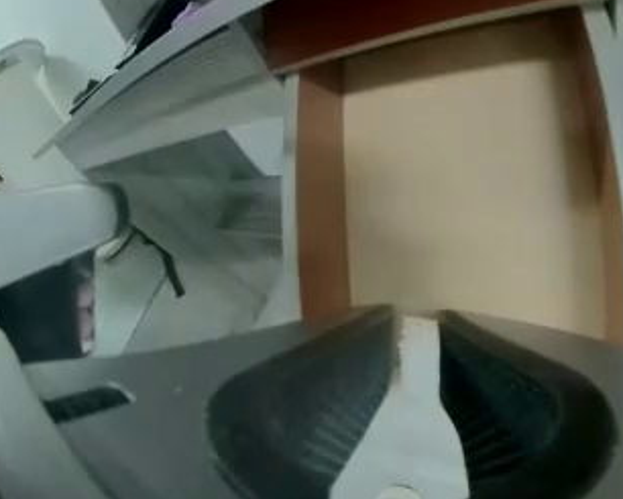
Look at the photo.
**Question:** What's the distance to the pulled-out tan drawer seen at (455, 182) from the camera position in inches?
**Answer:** About 7 inches.

